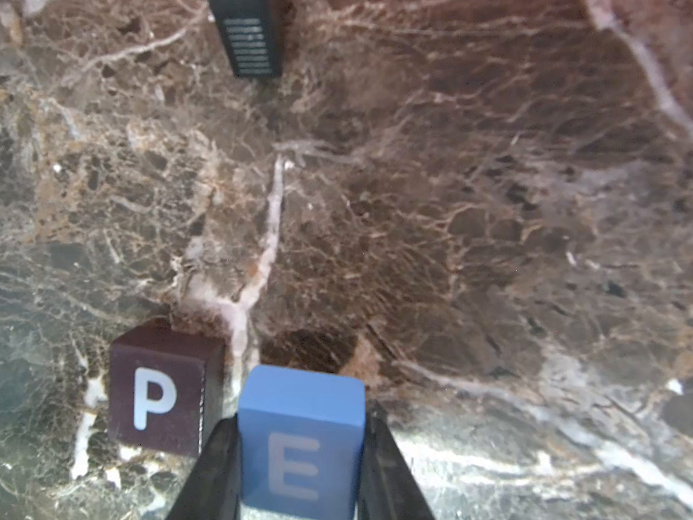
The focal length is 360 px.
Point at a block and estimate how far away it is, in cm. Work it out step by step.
Pixel: (299, 411)
Endpoints: (241, 436), (361, 451)
Span in pixels = √((361 - 241)² + (451 - 436)²) = 121 px
Real span ≈ 2.8 cm
Distance from the camera = focal length × real span / span in pixels = 360 × 2.8 / 121 = 8.3 cm
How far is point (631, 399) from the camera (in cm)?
9.5
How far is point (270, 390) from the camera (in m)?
0.086
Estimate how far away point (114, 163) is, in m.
0.115
